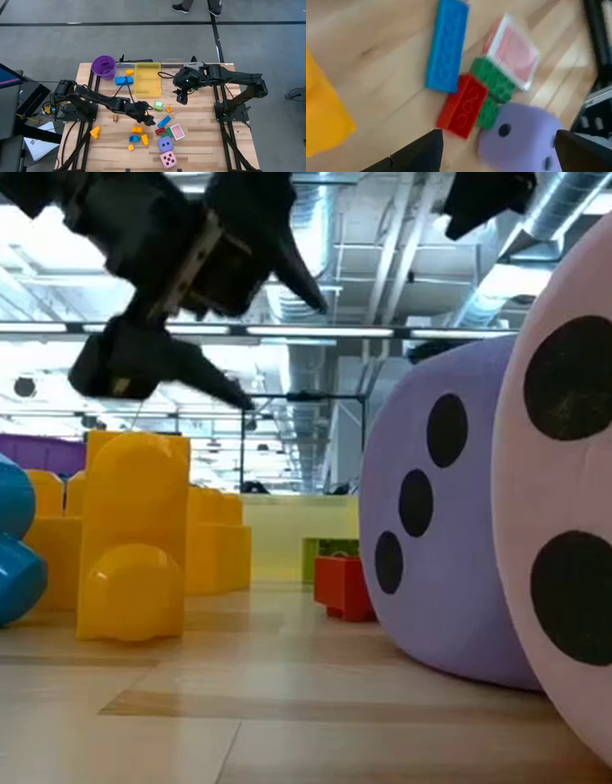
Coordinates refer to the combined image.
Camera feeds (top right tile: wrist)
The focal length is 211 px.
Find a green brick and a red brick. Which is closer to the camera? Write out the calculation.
Green brick: at (492, 87), depth ≈ 25.0 cm
Red brick: at (462, 105), depth ≈ 21.9 cm
Comparison: 21.9 < 25.0
Closer: red brick
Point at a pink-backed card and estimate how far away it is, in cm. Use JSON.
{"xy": [511, 50], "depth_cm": 27.1}
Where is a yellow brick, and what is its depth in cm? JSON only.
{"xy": [306, 106], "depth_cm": 10.9}
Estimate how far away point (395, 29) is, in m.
0.186
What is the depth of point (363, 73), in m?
0.171
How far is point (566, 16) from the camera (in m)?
0.404
